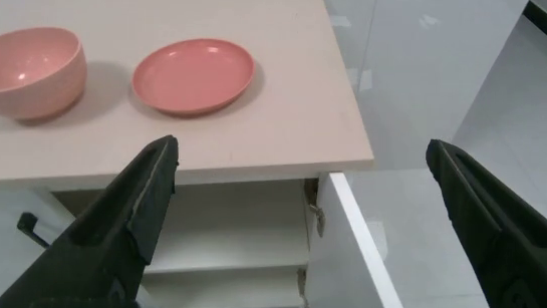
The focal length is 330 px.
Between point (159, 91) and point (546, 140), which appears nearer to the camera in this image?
point (159, 91)

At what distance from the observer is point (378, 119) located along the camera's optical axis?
3.871ft

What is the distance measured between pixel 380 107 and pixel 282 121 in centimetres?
80.9

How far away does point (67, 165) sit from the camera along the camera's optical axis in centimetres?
37.7

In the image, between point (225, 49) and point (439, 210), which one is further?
point (439, 210)

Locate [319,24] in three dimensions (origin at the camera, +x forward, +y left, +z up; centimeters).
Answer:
(56.6, -8.0, 22.4)

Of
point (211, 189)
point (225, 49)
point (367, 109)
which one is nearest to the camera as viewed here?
point (225, 49)

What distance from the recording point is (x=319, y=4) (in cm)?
61.8

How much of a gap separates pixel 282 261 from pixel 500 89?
1.379 metres

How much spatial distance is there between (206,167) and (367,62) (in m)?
0.758

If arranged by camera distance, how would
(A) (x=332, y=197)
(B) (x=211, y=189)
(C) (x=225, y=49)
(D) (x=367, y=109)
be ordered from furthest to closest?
(D) (x=367, y=109) > (B) (x=211, y=189) > (C) (x=225, y=49) > (A) (x=332, y=197)

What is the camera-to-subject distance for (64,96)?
42.3cm

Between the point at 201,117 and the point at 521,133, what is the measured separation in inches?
56.09

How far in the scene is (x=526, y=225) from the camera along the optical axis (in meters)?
0.083

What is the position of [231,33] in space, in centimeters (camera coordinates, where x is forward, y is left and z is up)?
(55.7, 7.1, 20.4)

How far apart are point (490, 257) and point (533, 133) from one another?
5.217 ft

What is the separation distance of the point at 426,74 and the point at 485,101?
610mm

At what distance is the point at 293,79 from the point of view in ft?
1.539

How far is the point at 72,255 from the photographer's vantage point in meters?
0.073

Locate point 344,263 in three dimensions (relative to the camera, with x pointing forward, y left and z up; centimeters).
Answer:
(40.3, -8.8, -13.5)

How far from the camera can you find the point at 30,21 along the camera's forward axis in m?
0.592

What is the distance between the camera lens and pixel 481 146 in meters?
1.291

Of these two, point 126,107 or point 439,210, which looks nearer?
point 126,107
